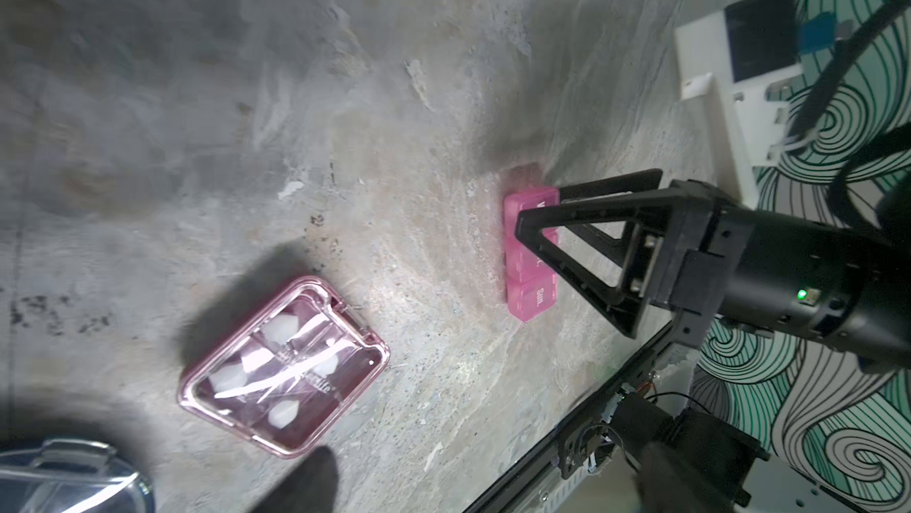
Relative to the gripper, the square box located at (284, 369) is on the left.
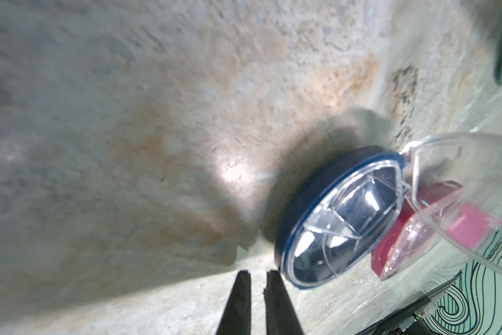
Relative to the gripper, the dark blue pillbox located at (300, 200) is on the right.
